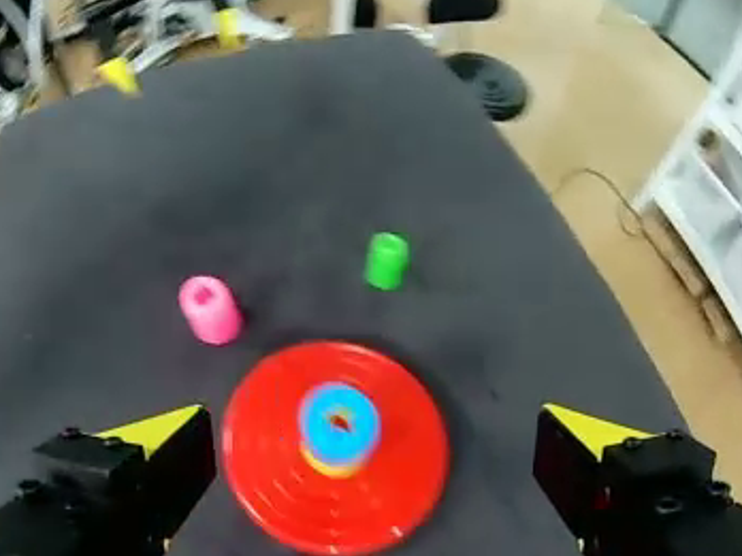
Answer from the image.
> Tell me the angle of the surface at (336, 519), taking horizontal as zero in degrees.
2°
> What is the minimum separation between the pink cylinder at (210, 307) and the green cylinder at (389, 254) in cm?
11.8 cm
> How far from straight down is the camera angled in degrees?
30°
